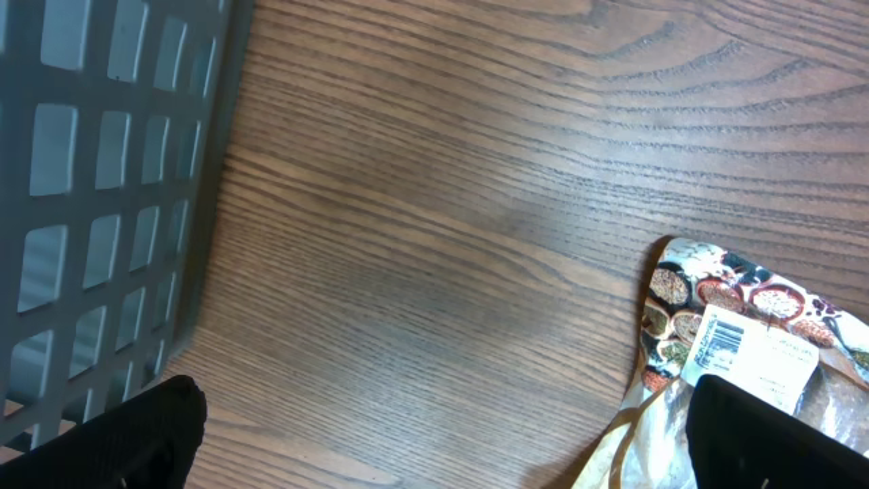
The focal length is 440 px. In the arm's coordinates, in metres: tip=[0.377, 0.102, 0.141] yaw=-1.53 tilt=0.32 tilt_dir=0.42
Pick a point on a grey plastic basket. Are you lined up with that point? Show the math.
Grey plastic basket: at (110, 61)
Spot straight below the gripper: (468, 266)
Gap right in the picture ≈ -0.115 m
Gap up in the picture ≈ 0.084 m
Picture right, in the arm's axes = (cos(yaw), sin(yaw)) = (cos(-1.53), sin(-1.53)) = (0.041, -0.999)
Picture up, in the arm's axes = (-sin(yaw), cos(yaw)) = (0.999, 0.041)
Move = gap right × picture right + gap up × picture up = -0.115 × (0.041, -0.999) + 0.084 × (0.999, 0.041) = (0.079, 0.118) m
New position = tip + move = (0.377, 0.102) + (0.079, 0.118) = (0.456, 0.220) m
Distance to move = √(0.079² + 0.118²) = 0.142 m
Lined up (within 0.02 m)? 0.142 ≥ 0.02, so no
